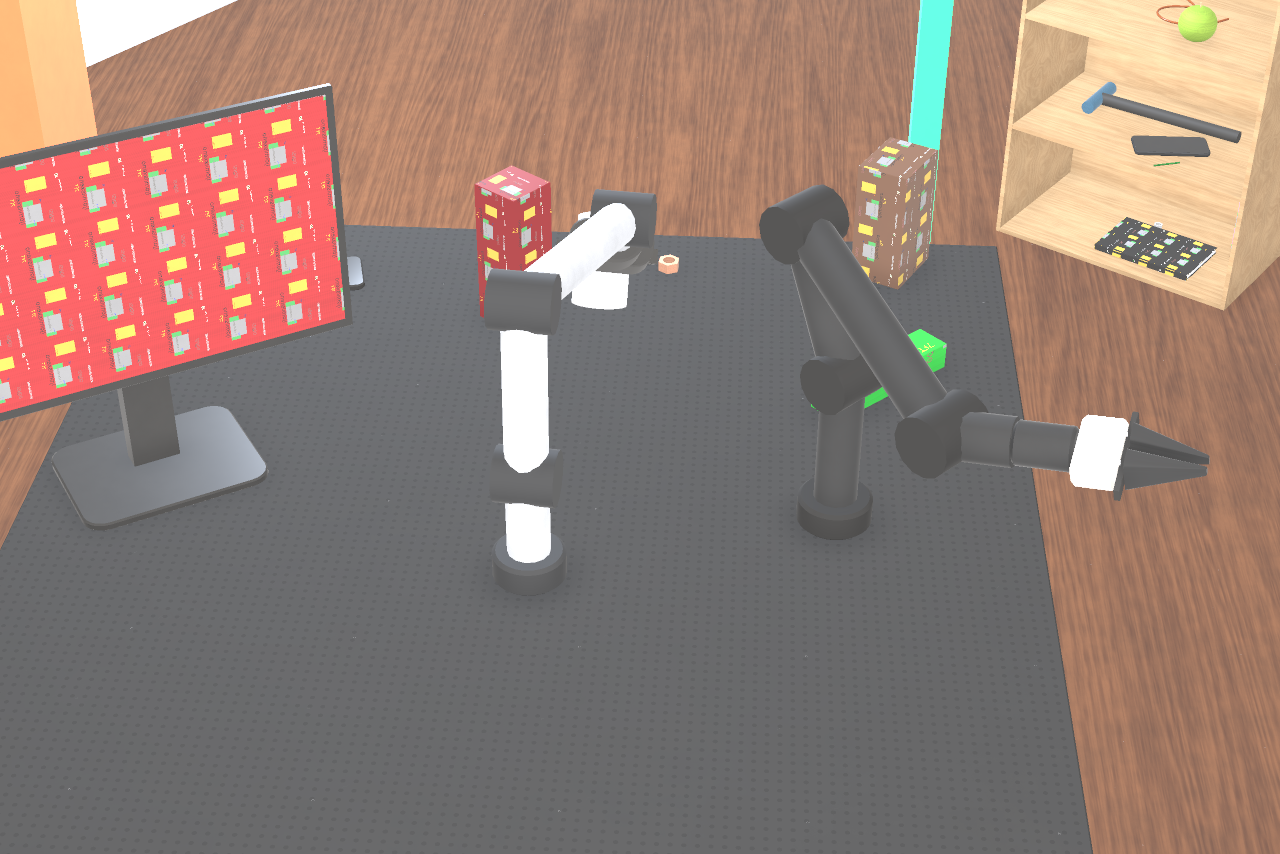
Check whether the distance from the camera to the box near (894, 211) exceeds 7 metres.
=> No
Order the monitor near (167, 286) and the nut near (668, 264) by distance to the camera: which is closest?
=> The monitor
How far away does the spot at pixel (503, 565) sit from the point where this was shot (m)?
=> 2.3 metres
